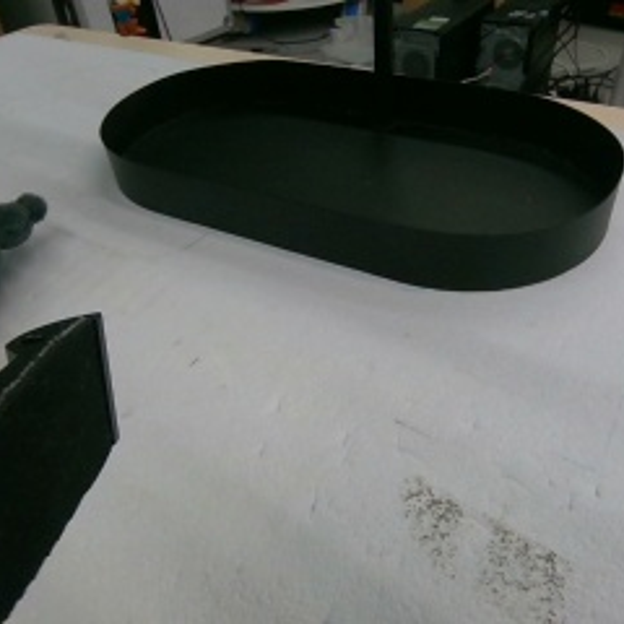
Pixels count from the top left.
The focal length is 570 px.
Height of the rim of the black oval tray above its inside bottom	28 millimeters
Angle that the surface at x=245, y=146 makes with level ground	1 degree
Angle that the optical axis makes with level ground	42 degrees
